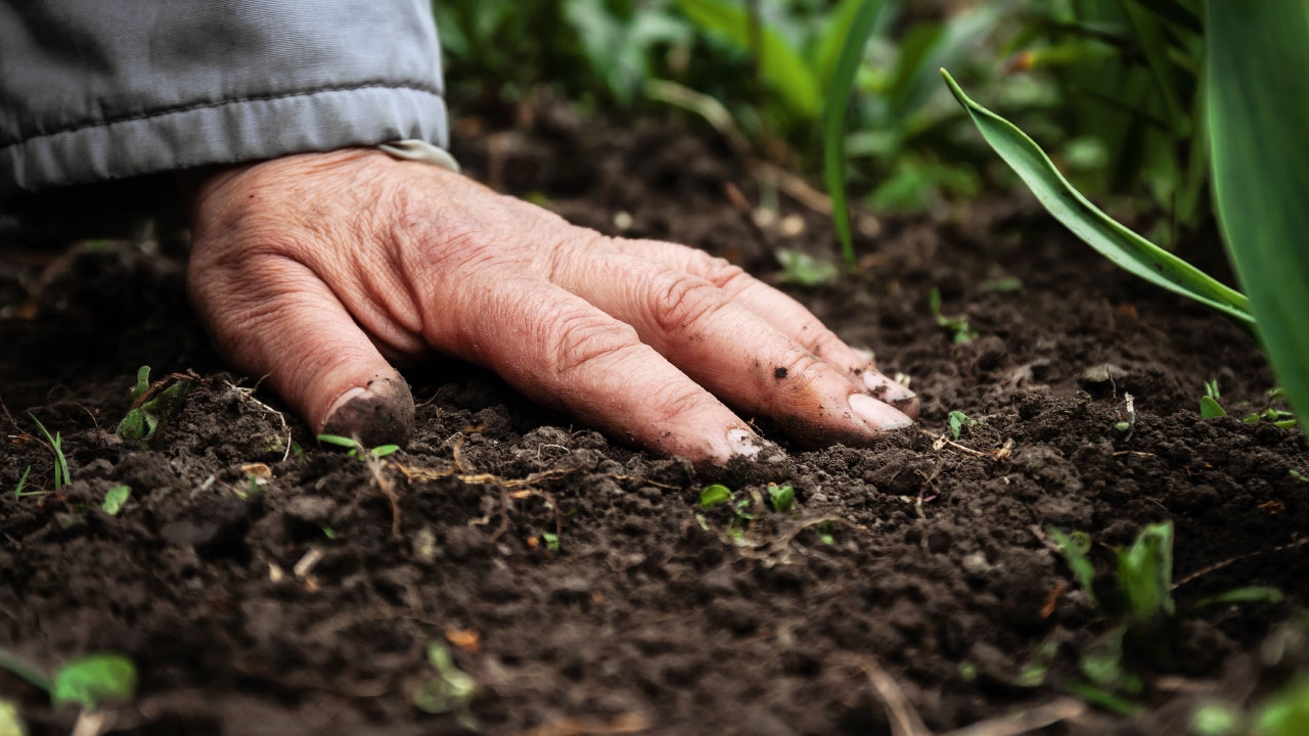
Question: I want to know how far the green sprout located at (447, 686) is from the camera. (Unit: centimeters) A rough figure will do. Number only.
Answer: 23

Question: Give your best guess for how wide the green sprout located at (447, 686) is. (Unit: centimeters) A rough figure will do. Number only.
Answer: 1

